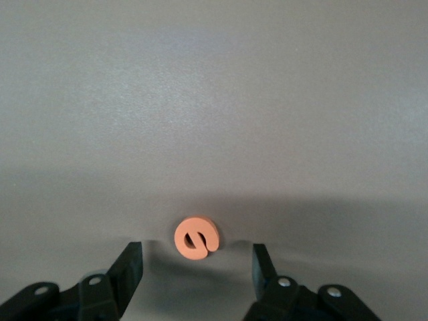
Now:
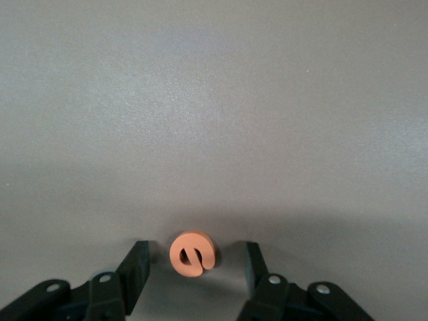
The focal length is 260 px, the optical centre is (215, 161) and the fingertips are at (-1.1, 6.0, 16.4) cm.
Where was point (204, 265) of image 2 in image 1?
[208, 247]
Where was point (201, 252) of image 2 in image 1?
[205, 235]
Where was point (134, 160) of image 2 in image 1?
[133, 151]
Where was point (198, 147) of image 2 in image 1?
[195, 134]
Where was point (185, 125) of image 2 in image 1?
[180, 113]
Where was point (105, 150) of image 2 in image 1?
[104, 144]
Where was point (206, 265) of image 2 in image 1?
[210, 247]
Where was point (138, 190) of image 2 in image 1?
[139, 181]
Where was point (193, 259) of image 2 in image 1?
[197, 242]
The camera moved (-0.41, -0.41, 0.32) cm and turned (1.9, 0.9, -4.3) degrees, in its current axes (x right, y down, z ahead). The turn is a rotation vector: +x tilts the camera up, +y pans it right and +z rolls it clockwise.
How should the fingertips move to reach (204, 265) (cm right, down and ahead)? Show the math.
Match in image 1: (208, 247)
Lens distortion: small
With the camera's turn undone = (208, 247) rotated by (-1.9, -0.9, 4.3) degrees = (197, 256)
Parallax in y = 256 − 265 = -9 px, too small to triangulate
Depth ≈ 15.1 cm
Right of the camera = (x − centre x) × depth ÷ focal length = (204 − 215) × 15.1 ÷ 260 = -0.6 cm
Down from the camera = (y − centre y) × depth ÷ focal length = (265 − 161) × 15.1 ÷ 260 = 6.0 cm
From the fingertips = (right, down, depth) − fingertips = (-0.6, 6.0, 15.1) − (-1.1, 6.0, 16.4) = (0.5, 0.0, -1.3) cm
Is that point where the fingertips would close? yes
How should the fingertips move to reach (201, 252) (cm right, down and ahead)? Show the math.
Match in image 1: (205, 235)
Lens distortion: small
With the camera's turn undone = (205, 235) rotated by (-1.9, -0.9, 4.3) degrees = (195, 243)
Parallax in y = 243 − 252 = -9 px, too small to triangulate
Depth ≈ 15.0 cm
Right of the camera = (x − centre x) × depth ÷ focal length = (201 − 215) × 15.0 ÷ 260 = -0.8 cm
Down from the camera = (y − centre y) × depth ÷ focal length = (252 − 161) × 15.0 ÷ 260 = 5.2 cm
From the fingertips = (right, down, depth) − fingertips = (-0.8, 5.2, 15.0) − (-1.1, 6.0, 16.4) = (0.3, -0.8, -1.4) cm
Is that point where the fingertips would close? yes
